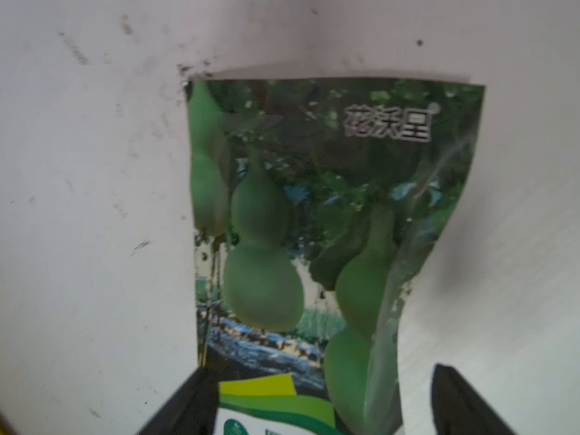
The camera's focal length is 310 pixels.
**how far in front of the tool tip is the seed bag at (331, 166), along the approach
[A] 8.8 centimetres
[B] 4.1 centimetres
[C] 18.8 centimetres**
[B] 4.1 centimetres

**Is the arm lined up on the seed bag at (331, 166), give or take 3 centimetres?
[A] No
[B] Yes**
[A] No

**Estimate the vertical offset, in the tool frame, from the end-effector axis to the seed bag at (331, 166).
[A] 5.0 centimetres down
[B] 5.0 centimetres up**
[B] 5.0 centimetres up

